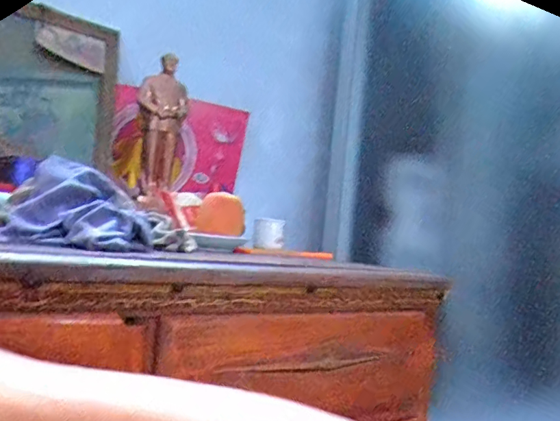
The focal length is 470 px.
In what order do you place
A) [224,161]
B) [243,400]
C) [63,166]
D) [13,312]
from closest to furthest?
1. [243,400]
2. [13,312]
3. [63,166]
4. [224,161]

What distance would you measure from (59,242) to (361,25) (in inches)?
34.14

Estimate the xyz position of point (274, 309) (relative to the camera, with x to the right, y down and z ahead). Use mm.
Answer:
(-6, 95, 455)

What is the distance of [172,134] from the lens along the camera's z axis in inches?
32.52

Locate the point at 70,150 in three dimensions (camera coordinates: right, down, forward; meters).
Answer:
(-0.392, -0.112, 0.883)

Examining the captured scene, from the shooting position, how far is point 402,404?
0.558 meters

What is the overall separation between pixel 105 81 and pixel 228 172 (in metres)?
0.316

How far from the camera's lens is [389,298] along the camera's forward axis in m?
0.533

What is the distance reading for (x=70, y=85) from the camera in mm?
874

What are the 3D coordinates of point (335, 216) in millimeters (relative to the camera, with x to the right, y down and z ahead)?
(137, 15, 1174)

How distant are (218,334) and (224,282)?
0.046 metres

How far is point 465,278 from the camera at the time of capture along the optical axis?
3.552 ft

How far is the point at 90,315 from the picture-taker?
0.362 meters

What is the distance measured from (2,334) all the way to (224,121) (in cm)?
74.7

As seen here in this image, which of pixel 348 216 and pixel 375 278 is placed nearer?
pixel 375 278

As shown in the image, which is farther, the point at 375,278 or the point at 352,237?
the point at 352,237

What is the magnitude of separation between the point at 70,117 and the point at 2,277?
0.624 metres

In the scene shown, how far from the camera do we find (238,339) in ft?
1.420

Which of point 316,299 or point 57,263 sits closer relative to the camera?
point 57,263

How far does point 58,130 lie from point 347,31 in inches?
27.24

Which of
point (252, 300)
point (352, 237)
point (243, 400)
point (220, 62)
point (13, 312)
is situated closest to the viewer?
point (243, 400)

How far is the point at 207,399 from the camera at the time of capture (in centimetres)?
27.6

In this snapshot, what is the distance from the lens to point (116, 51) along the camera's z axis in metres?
0.936
